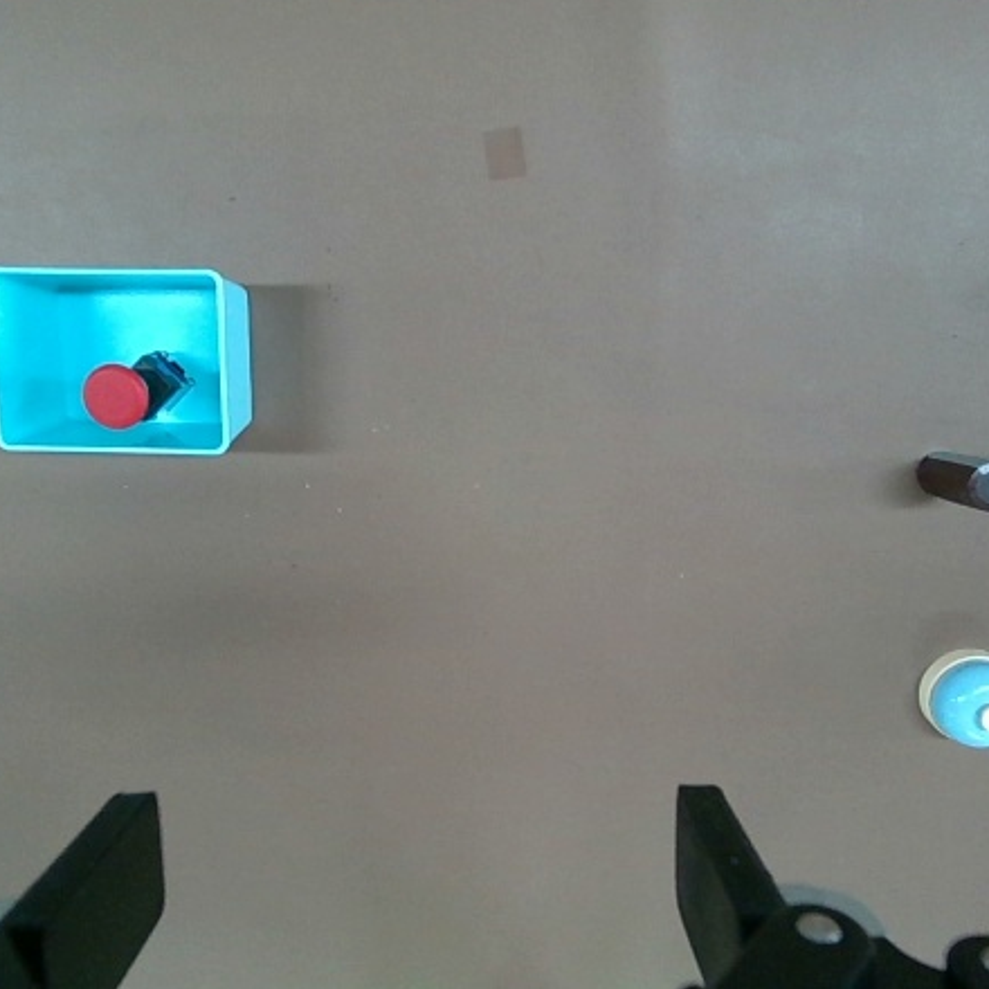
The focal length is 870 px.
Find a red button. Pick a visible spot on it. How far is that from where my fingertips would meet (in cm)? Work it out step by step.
Where the fingertips would meet: at (424, 808), depth ≈ 16.4 cm
Red button: at (115, 392), depth ≈ 50.5 cm
Ahead = object depth - fingertip depth = 50.5 - 16.4 = 34.1 cm
Right of the fingertips ≈ -20.1 cm
Down from the fingertips ≈ -11.3 cm
Straight-line distance = √(ahead² + right² + down²) = √(34.1² + (-20.1)² + (-11.3)²) = 41.2 cm
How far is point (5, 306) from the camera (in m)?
0.518
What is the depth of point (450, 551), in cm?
59.7
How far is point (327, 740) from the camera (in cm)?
62.8
